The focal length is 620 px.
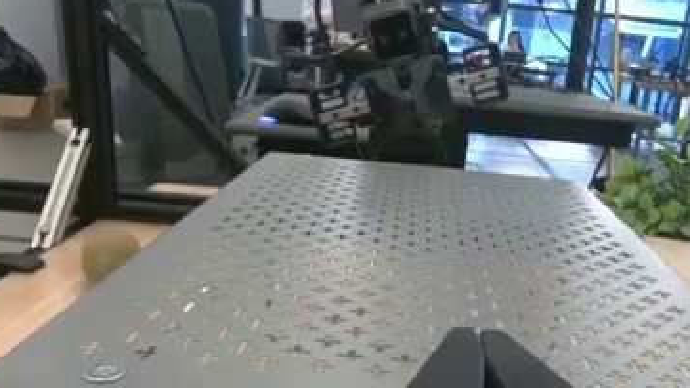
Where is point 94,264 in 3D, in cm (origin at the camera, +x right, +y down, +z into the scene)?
(-21.8, 6.4, 57.5)

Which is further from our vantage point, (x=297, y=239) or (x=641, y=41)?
(x=641, y=41)

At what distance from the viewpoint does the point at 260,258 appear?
250mm

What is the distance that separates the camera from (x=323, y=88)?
0.60 metres

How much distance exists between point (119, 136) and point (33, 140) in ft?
16.25

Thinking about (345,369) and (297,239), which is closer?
(345,369)

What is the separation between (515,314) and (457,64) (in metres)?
0.41

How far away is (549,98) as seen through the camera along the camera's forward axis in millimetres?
1243

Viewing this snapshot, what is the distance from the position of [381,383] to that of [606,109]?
3.539ft

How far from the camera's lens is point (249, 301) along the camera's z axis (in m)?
0.21

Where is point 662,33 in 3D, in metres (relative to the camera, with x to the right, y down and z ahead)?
(2.721, -1.385, 5.125)

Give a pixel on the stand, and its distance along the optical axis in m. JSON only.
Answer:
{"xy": [394, 262], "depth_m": 0.258}

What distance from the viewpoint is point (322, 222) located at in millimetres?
304

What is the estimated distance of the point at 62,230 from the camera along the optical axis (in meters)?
0.71

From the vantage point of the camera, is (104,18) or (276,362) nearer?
(276,362)

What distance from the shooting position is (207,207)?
31.3 centimetres

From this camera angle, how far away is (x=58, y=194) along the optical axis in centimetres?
72.5

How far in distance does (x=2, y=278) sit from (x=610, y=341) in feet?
1.89
